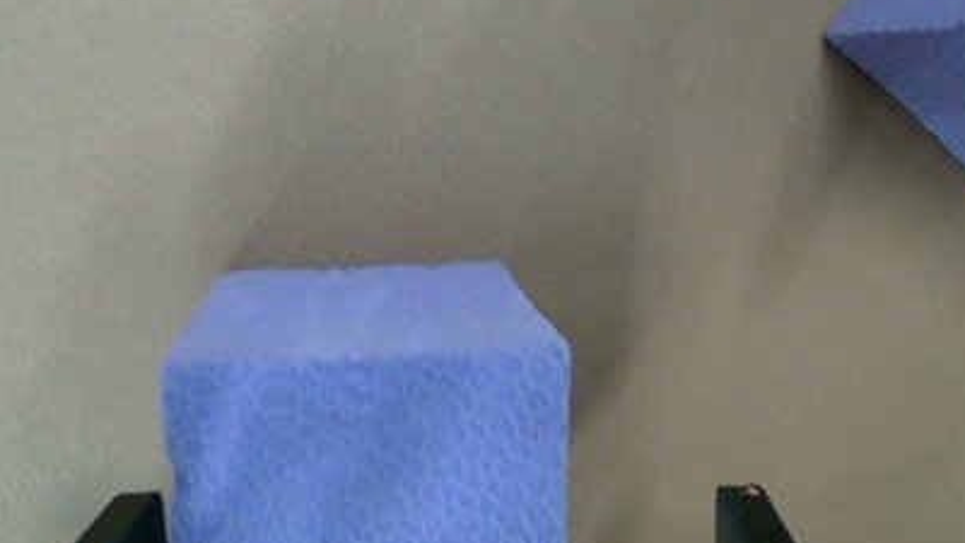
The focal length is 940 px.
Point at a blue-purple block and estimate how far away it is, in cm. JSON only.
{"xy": [367, 418], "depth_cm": 13.2}
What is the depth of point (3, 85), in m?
0.18
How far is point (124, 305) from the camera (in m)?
0.18
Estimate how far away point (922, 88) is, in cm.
18.7
